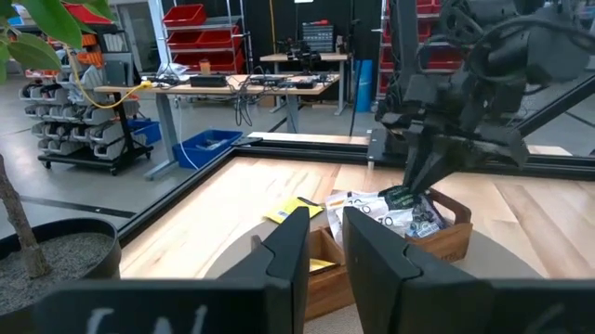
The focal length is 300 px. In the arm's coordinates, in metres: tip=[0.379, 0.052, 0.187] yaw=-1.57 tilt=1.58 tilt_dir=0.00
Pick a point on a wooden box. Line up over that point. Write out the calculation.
Wooden box: pixel (329, 287)
Where the gripper would land: below the image
Error right in the image ≈ 0.016 m
Error up in the image ≈ 0.142 m
Image right, in the arm's axes = (cos(yaw), sin(yaw)) = (cos(-1.57), sin(-1.57)) = (0.001, -1.000)
Image up, in the arm's axes = (-sin(yaw), cos(yaw)) = (1.000, 0.001)
Move = error right * image right + error up * image up = 0.016 * (0.001, -1.000) + 0.142 * (1.000, 0.001) = (0.142, -0.016) m
New position = tip + move = (0.379, 0.052) + (0.142, -0.016) = (0.521, 0.036) m
Length of the move = sqrt(0.142^2 + (-0.016)^2) = 0.143 m
Lined up to begin with (within 0.02 m)? 0.143 >= 0.02, so no
